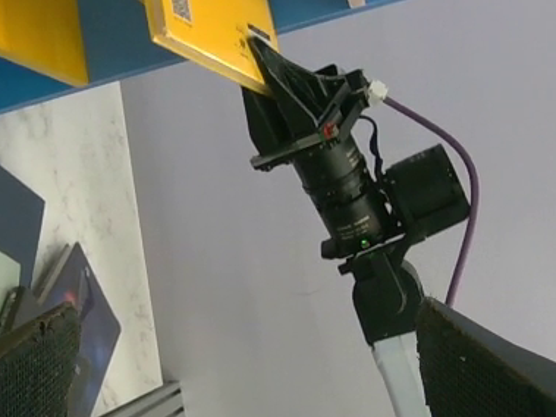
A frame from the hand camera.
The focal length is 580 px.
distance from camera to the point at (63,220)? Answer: Around 27.5 inches.
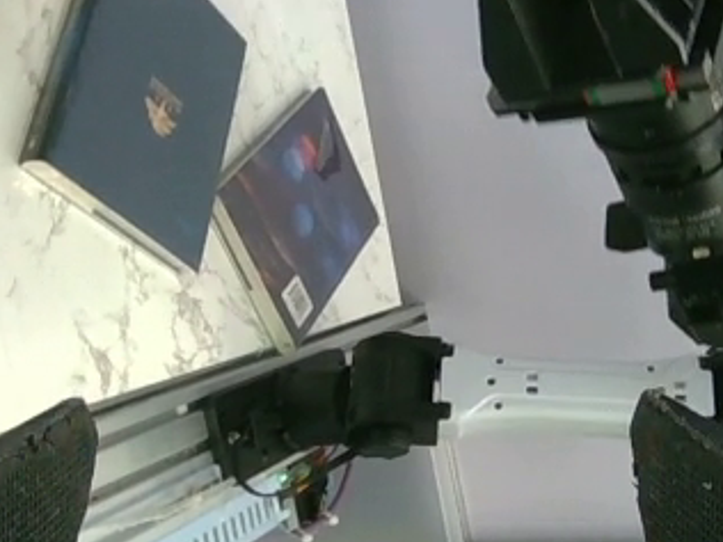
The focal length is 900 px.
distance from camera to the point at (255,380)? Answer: Around 27.3 inches.
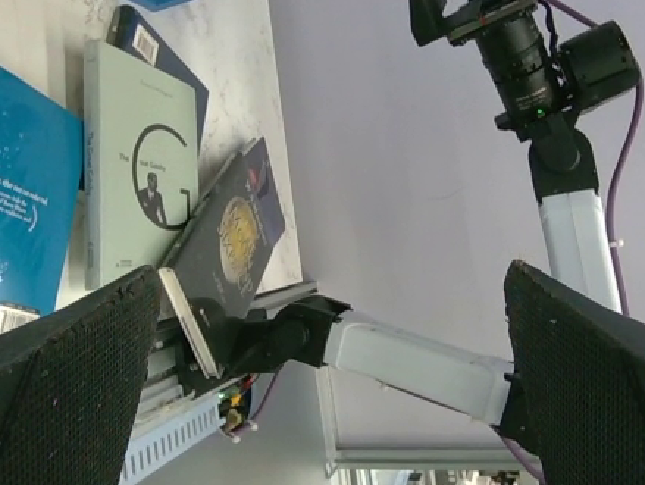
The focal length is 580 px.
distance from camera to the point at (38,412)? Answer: Around 3.6 inches.
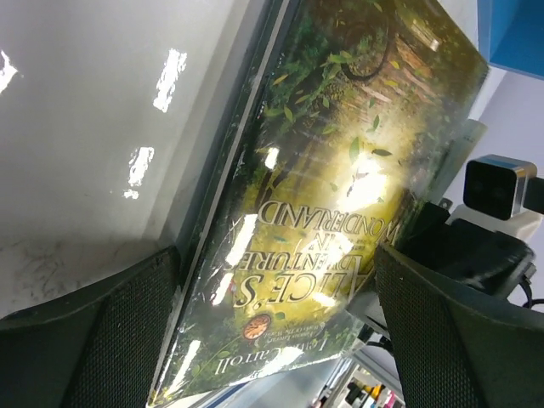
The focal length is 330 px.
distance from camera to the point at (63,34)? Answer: Around 3.1 inches.
